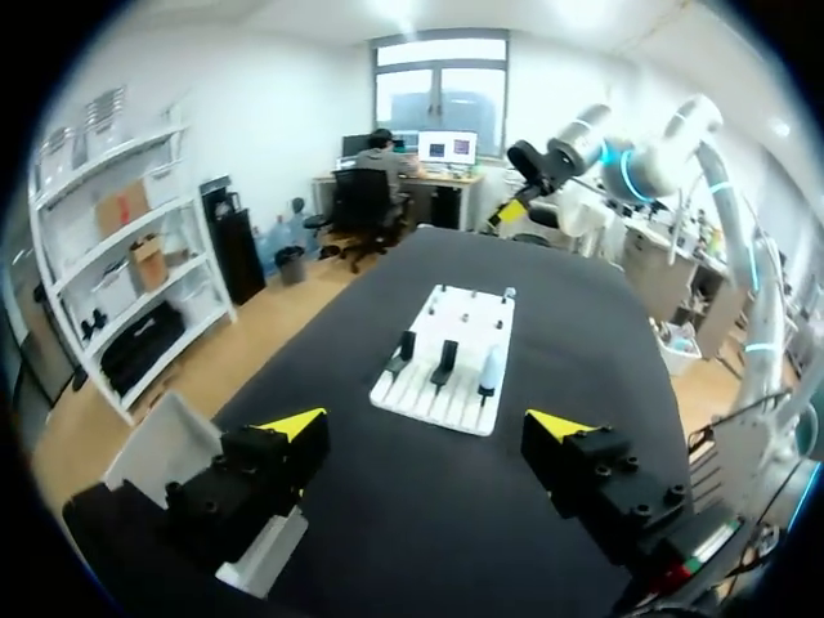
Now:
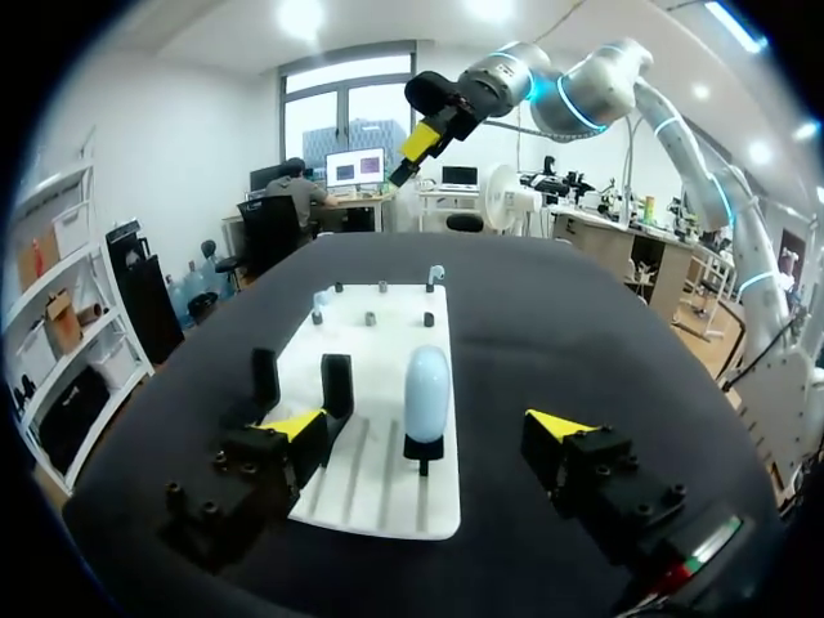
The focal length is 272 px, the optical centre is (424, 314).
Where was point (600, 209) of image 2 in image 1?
[671, 228]
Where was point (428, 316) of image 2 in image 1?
[499, 322]
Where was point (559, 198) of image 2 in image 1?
[633, 212]
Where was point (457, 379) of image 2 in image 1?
[508, 364]
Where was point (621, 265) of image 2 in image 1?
[678, 290]
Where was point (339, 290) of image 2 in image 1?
[443, 290]
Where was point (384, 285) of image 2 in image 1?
[474, 293]
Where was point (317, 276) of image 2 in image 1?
[422, 272]
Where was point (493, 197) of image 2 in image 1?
[570, 207]
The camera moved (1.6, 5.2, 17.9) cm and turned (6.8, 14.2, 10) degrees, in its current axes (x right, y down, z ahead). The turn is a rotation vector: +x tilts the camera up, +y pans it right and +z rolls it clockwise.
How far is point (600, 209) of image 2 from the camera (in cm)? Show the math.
Same point in image 1: (671, 228)
Lens distortion: too large to triangulate
Estimated depth ≈ 166.9 cm
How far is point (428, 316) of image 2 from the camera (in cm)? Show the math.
Same point in image 1: (499, 322)
Lens distortion: small
With the camera's turn undone = (499, 322) rotated by (-6.8, -14.2, -10) degrees = (433, 347)
Disparity in y = 347 - 316 = 31 px
Pixels from centre = 347 - 314 = 33 px
Depth = (focal length · move down - pixels from centre · move ahead) / disparity = (272 · 5.2 - 33 · 17.9) / 31 = (1414.4 - 590.7) / 31 = 823.7 / 31 = 26.6 cm
